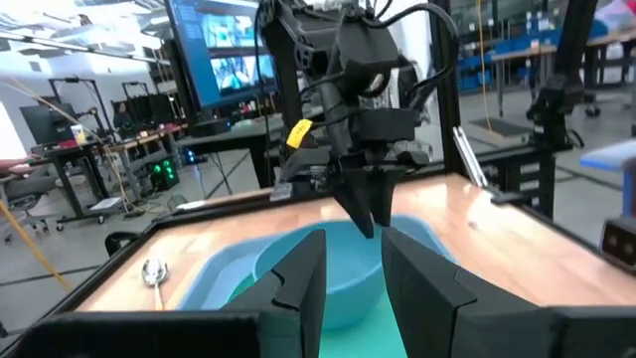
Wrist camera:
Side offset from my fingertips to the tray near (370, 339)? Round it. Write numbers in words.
Right four centimetres
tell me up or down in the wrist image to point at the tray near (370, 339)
Down
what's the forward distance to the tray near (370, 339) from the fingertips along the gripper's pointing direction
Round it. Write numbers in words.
Fifteen centimetres
